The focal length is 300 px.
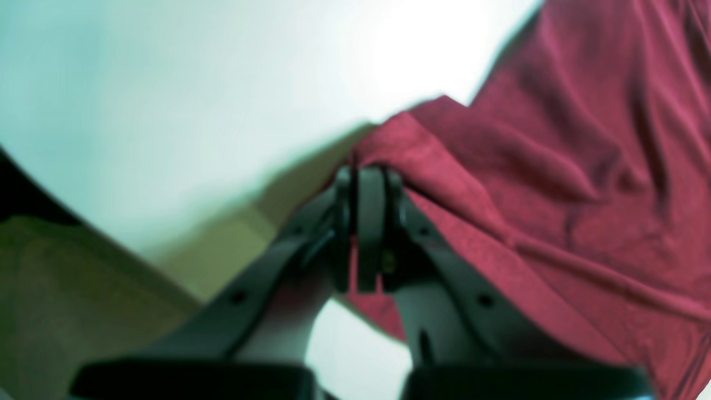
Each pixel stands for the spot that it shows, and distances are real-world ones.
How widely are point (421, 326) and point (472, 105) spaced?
117 mm

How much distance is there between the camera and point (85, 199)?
11.4 centimetres

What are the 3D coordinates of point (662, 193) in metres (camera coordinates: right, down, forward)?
(0.222, -0.007, 0.219)

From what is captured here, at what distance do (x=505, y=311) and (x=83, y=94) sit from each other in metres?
0.150

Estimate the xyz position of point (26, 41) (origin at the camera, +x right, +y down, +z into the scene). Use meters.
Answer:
(-0.113, -0.054, 0.098)

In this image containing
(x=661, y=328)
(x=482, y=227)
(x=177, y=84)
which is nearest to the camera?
(x=177, y=84)

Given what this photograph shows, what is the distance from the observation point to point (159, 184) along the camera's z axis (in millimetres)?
121

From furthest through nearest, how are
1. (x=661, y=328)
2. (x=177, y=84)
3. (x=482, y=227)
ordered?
(x=661, y=328) → (x=482, y=227) → (x=177, y=84)

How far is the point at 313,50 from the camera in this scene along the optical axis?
0.413 feet

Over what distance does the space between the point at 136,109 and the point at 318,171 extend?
0.073 meters

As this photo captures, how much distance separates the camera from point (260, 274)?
0.231ft

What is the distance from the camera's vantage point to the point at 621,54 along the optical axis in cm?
17.5

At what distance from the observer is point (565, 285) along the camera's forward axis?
210 millimetres

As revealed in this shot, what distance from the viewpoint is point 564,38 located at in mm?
162

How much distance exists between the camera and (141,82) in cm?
11.1

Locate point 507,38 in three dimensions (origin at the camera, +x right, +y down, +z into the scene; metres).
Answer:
(0.074, -0.083, 0.152)

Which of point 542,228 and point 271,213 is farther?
point 542,228

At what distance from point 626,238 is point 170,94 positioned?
0.959 feet

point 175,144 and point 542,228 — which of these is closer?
point 175,144

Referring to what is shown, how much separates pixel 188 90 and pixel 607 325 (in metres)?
0.323

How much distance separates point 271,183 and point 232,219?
2.3cm

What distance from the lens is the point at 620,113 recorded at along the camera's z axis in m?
0.187

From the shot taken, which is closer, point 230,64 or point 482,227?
point 230,64
